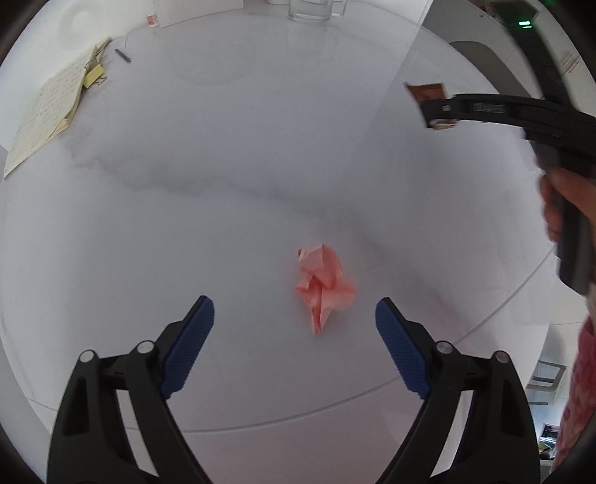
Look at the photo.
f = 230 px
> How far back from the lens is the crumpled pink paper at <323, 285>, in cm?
Depth: 15.2 cm.
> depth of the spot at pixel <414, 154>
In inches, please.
8.3 in or so.
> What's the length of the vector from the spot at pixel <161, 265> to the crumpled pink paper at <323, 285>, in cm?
About 12.7 cm apart.
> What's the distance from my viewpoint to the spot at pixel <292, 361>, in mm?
Approximately 155 mm.
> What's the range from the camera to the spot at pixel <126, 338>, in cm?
I'd say 14.5 cm.
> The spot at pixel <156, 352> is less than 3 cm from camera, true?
no
